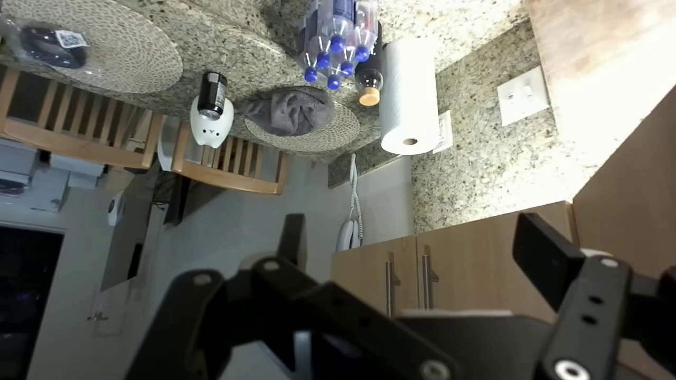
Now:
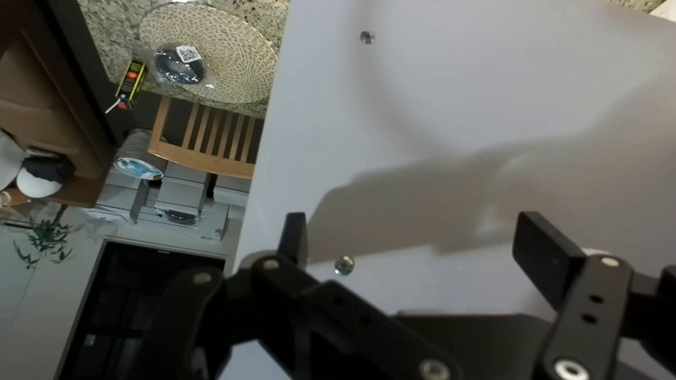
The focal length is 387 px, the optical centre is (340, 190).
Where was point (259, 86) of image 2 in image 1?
[152, 80]
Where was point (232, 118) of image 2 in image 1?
[102, 101]
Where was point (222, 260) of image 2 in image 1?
[59, 235]
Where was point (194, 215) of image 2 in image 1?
[23, 183]
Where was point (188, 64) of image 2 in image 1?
[68, 49]
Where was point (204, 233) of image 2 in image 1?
[35, 203]
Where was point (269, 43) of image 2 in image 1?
[174, 44]
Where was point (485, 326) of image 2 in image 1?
on the gripper
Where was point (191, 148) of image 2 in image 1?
[49, 128]
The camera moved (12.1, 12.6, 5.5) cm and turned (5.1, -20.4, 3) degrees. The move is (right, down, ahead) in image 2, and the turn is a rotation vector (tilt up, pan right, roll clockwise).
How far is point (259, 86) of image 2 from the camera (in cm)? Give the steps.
Same point in image 1: (152, 80)
Lens distortion: small
Without the rotation = (152, 80) rotated by (-5.1, 20.4, -3) degrees = (301, 131)
Parallax in y = 131 − 86 = 45 px
Pixels from centre = 131 − 190 = -59 px
Depth = (focal length × move down − pixels from centre × move ahead) / parallax = (387 × 12.6 − (-59) × 5.5) / 45 = (4876.2 − (-324.5)) / 45 = 5200.7 / 45 = 115.6 cm
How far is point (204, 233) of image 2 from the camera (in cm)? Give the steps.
Same point in image 1: (35, 203)
Lens distortion: small
Without the rotation = (35, 203) rotated by (-5.1, 20.4, -3) degrees = (216, 243)
Parallax in x = 216 − 204 = 12 px
Pixels from centre = 216 − 340 = -124 px
Depth = (focal length × move right − pixels from centre × move ahead) / parallax = (387 × 12.1 − (-124) × 5.5) / 12 = (4682.7 − (-682)) / 12 = 5364.7 / 12 = 447.1 cm
